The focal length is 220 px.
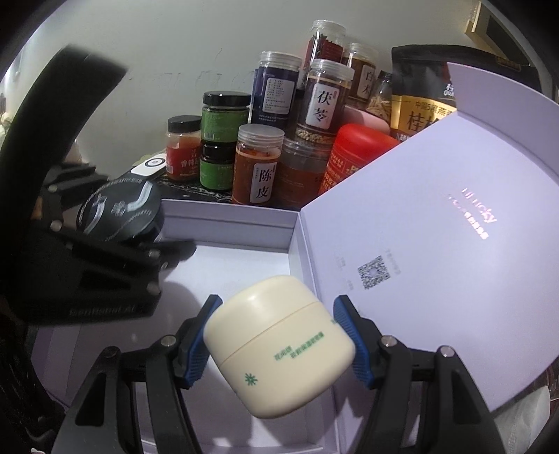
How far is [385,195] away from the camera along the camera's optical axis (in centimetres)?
15.7

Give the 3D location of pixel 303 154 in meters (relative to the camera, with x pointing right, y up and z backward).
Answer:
(0.035, 0.116, -0.269)

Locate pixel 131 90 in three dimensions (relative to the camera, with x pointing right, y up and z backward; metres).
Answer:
(-0.380, 0.396, -0.356)

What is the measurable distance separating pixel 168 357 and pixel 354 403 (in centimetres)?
10.1

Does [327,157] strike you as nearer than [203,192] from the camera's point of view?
Yes

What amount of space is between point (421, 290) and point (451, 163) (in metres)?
0.109

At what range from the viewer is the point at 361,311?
0.403 ft

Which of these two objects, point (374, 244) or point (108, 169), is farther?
point (108, 169)

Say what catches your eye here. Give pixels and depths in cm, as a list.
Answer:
- cream jar (280,346): 6.5 cm
- box (245,224): 23.4 cm

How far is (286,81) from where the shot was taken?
0.232 metres

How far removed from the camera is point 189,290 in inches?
7.80

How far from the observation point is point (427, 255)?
0.109 metres

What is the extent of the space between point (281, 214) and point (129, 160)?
1.827ft

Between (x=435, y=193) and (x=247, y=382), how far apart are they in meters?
0.163

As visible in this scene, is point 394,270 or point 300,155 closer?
point 394,270

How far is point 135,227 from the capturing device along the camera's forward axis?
108 millimetres

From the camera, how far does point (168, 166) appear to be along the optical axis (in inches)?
12.62

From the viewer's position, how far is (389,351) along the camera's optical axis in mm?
65
